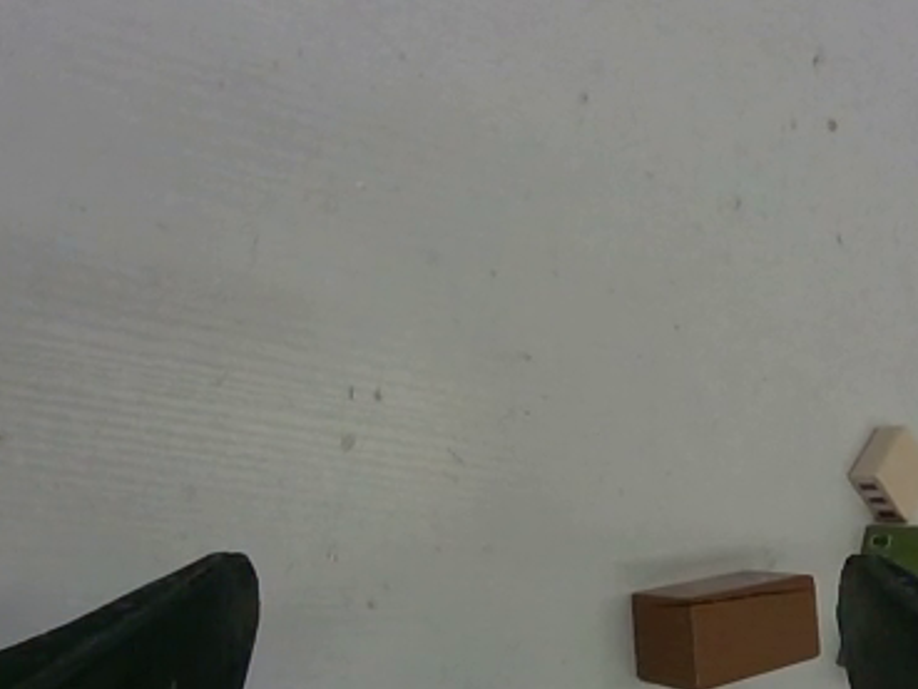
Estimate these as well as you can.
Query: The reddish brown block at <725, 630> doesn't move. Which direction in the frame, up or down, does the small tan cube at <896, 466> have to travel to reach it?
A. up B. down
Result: B.
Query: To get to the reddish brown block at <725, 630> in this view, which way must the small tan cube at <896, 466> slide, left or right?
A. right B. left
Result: B.
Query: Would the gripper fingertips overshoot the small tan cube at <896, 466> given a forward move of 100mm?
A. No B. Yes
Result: A.
